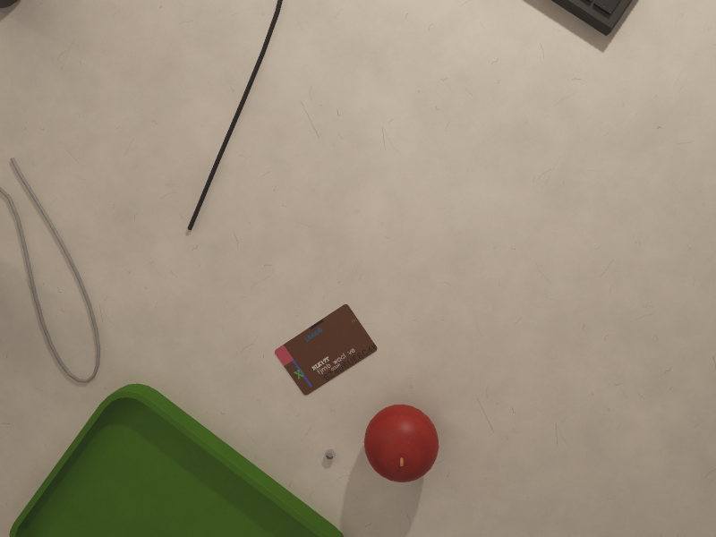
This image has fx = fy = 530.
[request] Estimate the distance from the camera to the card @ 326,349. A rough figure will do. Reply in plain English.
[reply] In this image, the depth of the card @ 326,349 is roughly 0.51 metres.
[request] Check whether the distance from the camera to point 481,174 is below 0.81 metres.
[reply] Yes
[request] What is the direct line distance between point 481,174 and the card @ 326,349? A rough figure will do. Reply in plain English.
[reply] The distance of point 481,174 from the card @ 326,349 is about 0.22 metres.
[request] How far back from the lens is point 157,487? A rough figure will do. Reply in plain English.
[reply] The distance from the camera to point 157,487 is 0.54 metres.
